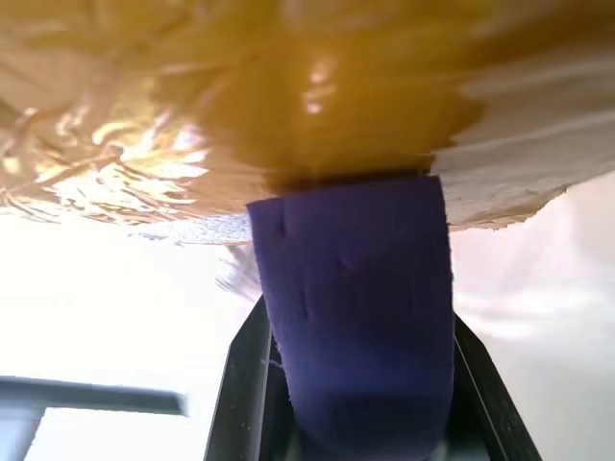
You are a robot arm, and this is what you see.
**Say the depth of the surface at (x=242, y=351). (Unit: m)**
0.068 m.

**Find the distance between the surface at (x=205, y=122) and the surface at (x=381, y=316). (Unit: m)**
0.036 m.

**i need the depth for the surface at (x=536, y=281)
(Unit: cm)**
29.2 cm.

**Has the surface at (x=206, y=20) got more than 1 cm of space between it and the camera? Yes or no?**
Yes.

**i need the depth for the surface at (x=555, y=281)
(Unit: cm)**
28.2 cm.

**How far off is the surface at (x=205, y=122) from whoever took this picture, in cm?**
3.8 cm.

